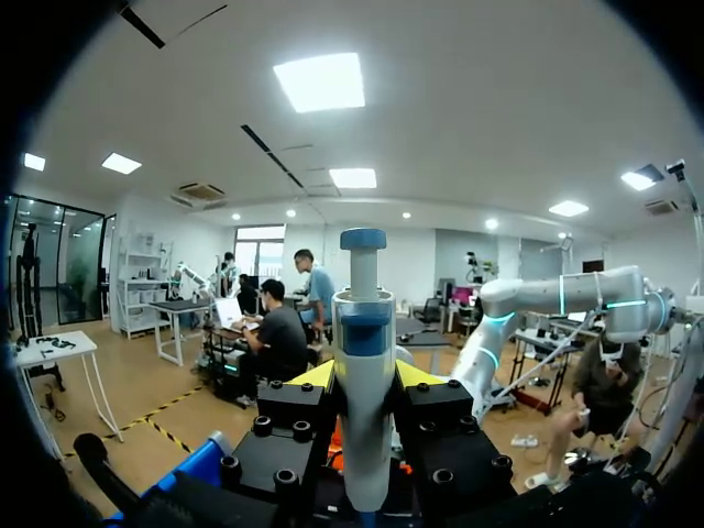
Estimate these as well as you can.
the surface at column 483, row 114 camera depth: 1.43 metres.
closest to lens, the surface at column 479, row 155 or the surface at column 229, row 404: The surface at column 229, row 404.
the surface at column 439, row 299 or the surface at column 384, row 165 in front: The surface at column 384, row 165.
distance to the surface at column 213, row 208 minus distance to the surface at column 232, row 127: 2.19 metres.
